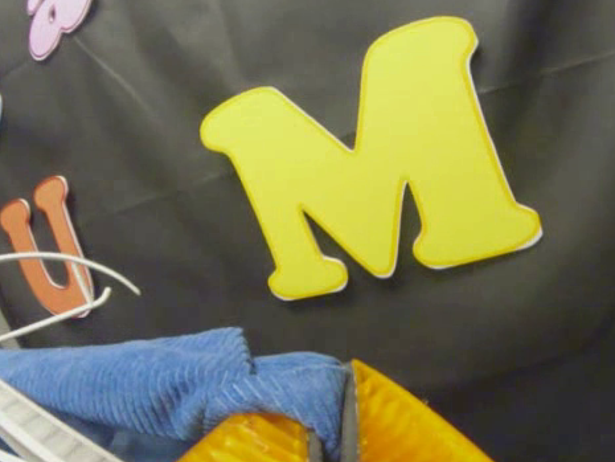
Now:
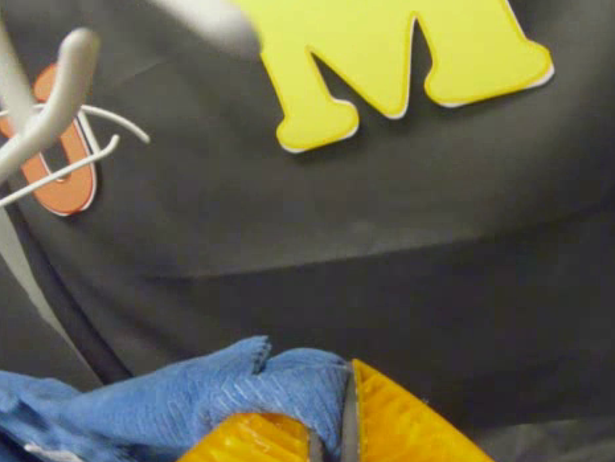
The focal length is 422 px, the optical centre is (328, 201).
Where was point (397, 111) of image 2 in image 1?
[385, 272]
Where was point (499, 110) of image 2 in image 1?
[488, 268]
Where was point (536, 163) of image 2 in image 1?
[520, 316]
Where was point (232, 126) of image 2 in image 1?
[227, 266]
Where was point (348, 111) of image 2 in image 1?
[337, 268]
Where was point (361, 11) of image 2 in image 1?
[353, 171]
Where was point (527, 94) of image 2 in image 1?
[515, 255]
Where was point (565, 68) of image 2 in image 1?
[554, 229]
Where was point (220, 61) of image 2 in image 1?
[215, 207]
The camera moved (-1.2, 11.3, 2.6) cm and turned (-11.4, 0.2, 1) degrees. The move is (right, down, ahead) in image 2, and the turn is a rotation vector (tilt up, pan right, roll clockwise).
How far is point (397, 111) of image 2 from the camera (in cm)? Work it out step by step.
Same point in image 1: (385, 272)
Lens distortion: too large to triangulate
Depth by eye ≈ 48.6 cm
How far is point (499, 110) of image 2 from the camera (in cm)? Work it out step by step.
Same point in image 1: (488, 268)
Lens distortion: too large to triangulate
Depth by eye ≈ 45.2 cm
